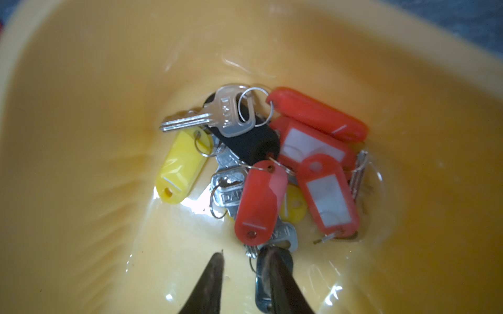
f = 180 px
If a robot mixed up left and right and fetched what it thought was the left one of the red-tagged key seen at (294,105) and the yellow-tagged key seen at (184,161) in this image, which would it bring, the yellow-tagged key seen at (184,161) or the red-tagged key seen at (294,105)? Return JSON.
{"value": "the red-tagged key"}

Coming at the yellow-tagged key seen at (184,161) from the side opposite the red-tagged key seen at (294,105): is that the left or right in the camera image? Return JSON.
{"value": "left"}

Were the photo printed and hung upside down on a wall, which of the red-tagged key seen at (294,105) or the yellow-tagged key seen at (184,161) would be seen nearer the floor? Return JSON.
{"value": "the red-tagged key"}

